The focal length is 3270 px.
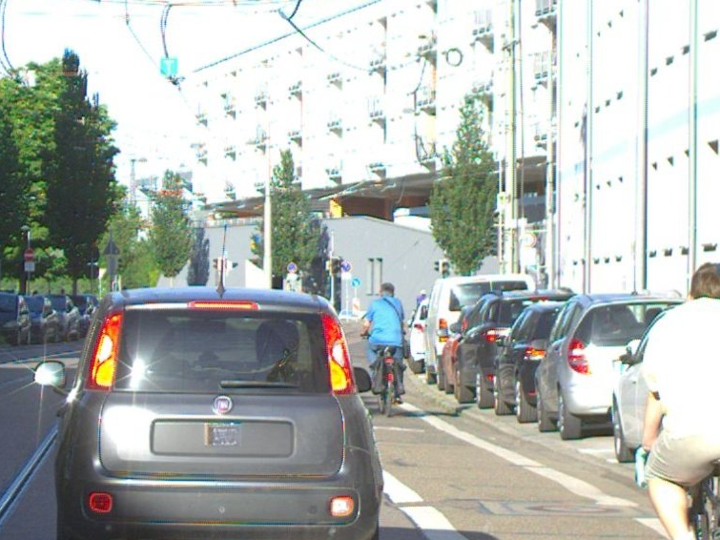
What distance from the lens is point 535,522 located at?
72.7ft

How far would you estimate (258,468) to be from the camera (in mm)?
15484

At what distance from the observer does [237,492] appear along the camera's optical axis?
15.4 meters

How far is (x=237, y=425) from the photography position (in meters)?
15.5

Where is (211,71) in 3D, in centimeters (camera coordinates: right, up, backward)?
(-276, 367, -6086)

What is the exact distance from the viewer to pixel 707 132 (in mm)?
51764

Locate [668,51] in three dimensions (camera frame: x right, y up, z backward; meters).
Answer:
(5.57, 3.92, -59.49)

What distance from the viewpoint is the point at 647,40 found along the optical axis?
6243 cm

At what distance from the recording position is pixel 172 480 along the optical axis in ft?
50.6

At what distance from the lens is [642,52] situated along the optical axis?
64983 mm

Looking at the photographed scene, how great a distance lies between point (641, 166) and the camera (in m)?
63.8
